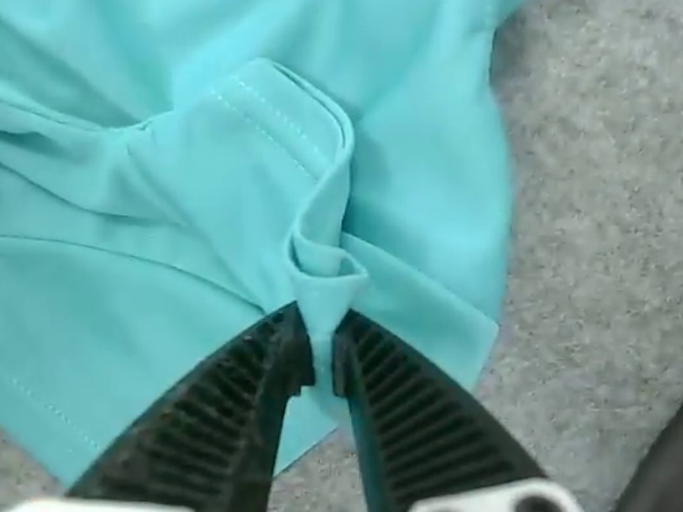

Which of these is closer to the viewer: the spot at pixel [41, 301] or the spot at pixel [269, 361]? the spot at pixel [269, 361]
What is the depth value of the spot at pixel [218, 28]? 0.167 m
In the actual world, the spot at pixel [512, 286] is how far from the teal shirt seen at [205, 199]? 0.103 m
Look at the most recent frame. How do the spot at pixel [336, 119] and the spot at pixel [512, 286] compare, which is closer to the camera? the spot at pixel [336, 119]
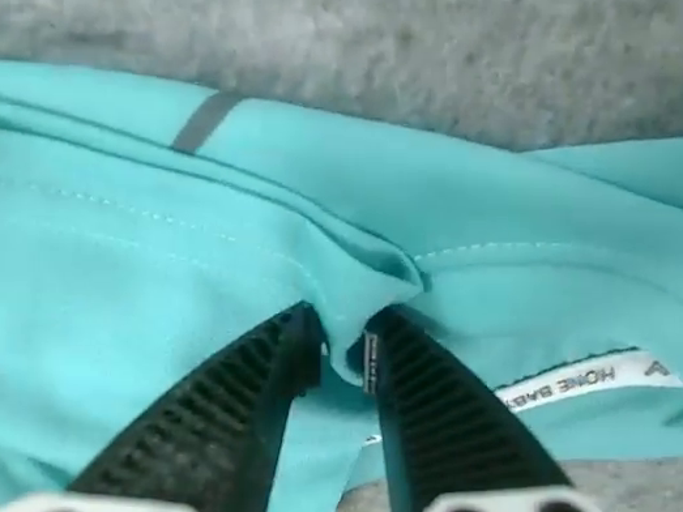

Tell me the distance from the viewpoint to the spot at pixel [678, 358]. 0.127 m
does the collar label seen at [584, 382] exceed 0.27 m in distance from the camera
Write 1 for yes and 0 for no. 0
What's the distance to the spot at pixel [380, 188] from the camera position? 0.109 m
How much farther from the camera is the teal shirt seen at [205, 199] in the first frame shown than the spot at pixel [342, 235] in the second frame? 0.054 m
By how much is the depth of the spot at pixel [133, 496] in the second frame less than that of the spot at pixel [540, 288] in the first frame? 0.115 m
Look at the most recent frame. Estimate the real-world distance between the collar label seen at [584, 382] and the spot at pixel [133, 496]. 0.097 m
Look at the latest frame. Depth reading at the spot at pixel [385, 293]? 0.116 m
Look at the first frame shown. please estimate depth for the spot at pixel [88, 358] 0.183 m
